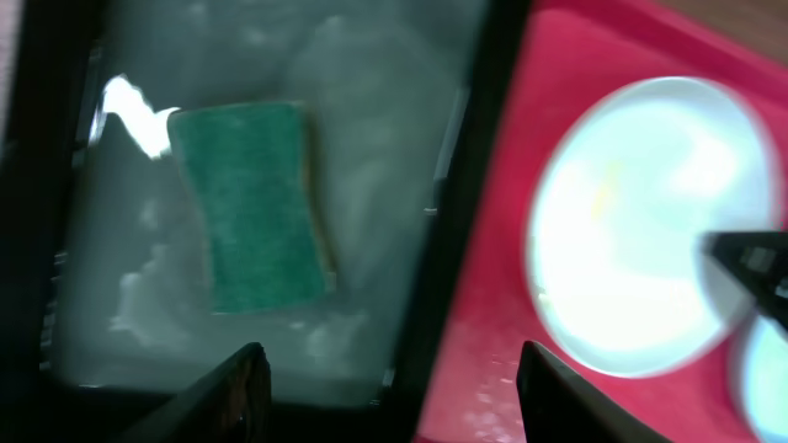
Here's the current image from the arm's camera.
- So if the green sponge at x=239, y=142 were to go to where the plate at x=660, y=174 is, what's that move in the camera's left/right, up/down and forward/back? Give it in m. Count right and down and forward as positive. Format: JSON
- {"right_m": 0.237, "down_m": 0.002, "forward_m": 0.090}
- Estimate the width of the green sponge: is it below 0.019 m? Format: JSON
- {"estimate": false}
